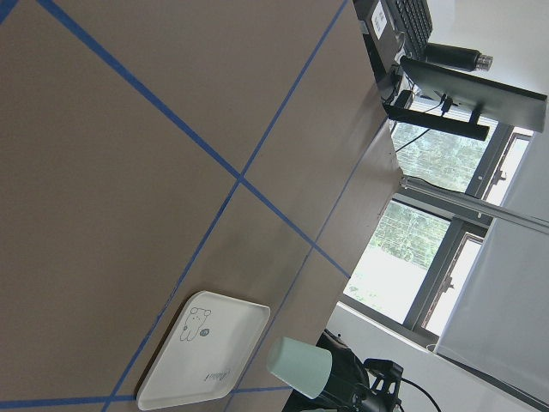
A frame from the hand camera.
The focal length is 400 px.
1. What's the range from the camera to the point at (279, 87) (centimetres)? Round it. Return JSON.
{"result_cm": 66}
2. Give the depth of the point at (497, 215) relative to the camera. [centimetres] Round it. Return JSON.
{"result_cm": 122}
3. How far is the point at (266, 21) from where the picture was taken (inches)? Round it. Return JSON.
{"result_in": 23}
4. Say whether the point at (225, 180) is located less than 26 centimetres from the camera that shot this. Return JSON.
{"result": false}
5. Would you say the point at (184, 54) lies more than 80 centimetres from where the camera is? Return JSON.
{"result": false}
